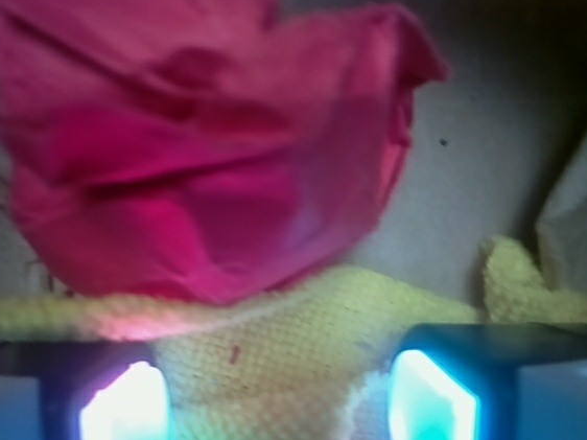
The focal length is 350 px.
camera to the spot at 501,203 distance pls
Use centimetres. 7.3 cm or so.
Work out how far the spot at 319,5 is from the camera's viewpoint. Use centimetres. 6.6 cm, roughly.
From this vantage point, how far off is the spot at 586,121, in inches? Roughly 3.0 in.
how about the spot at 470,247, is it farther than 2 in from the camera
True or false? true
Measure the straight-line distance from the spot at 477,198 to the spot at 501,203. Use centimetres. approx 0.6 cm
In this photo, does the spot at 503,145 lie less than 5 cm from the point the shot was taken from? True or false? false
